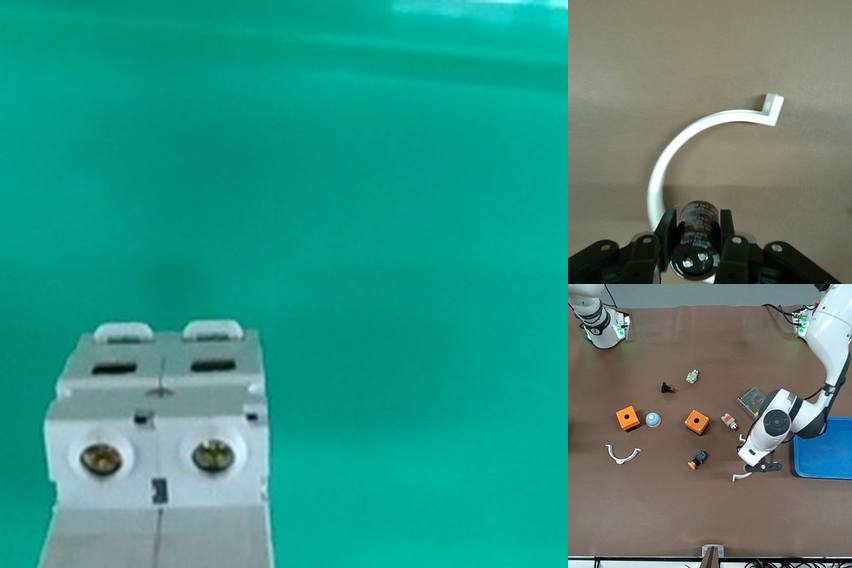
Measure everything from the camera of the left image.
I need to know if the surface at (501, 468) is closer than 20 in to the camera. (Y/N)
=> Y
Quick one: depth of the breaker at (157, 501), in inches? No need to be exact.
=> about 6 in
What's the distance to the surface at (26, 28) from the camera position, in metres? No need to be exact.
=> about 0.22 m
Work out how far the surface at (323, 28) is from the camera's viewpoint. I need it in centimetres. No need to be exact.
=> about 20 cm
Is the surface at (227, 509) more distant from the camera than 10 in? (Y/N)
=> N
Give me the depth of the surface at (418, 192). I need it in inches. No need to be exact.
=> about 9 in
